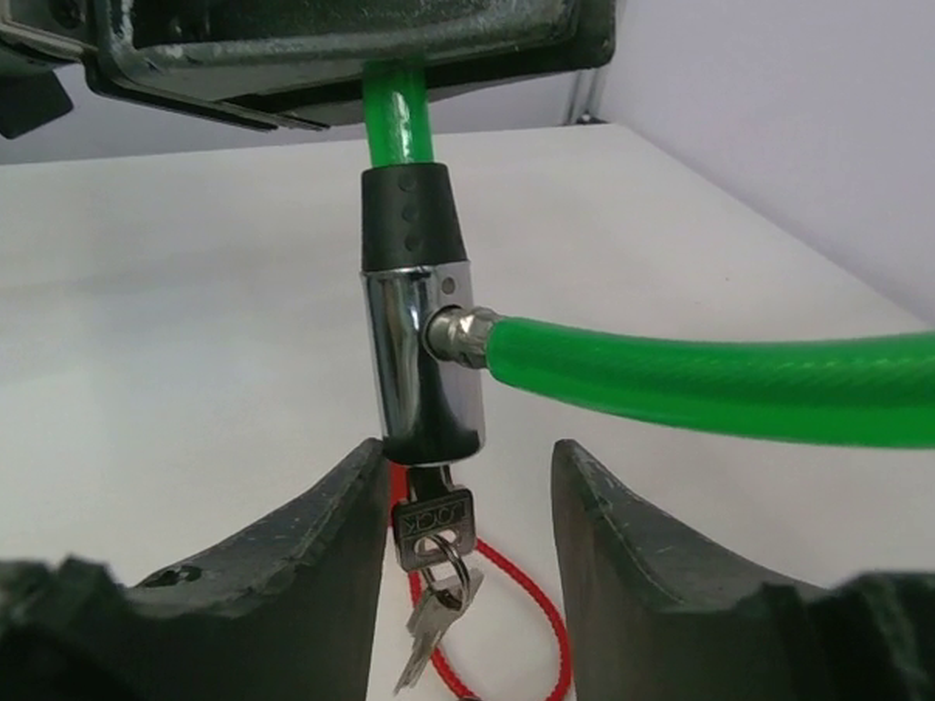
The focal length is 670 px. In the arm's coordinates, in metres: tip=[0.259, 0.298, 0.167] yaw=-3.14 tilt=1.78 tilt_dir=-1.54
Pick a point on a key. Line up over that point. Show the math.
Key: pixel (444, 600)
Going straight down, the gripper lands at: (467, 453)
Error right in the picture ≈ -0.002 m
Error up in the picture ≈ -0.026 m
Picture right, in the arm's axes = (cos(yaw), sin(yaw)) = (cos(-3.14), sin(-3.14)) = (-1.000, -0.002)
Picture up, in the arm's axes = (-sin(yaw), cos(yaw)) = (0.002, -1.000)
Move = error right × picture right + error up × picture up = -0.002 × (-1.000, -0.002) + (-0.026) × (0.002, -1.000) = (0.002, 0.026) m
New position = tip + move = (0.259, 0.298) + (0.002, 0.026) = (0.261, 0.324) m
Distance to move = √(0.002² + 0.026²) = 0.026 m
Already lined up (within 0.02 m)? 0.026 ≥ 0.02, so no
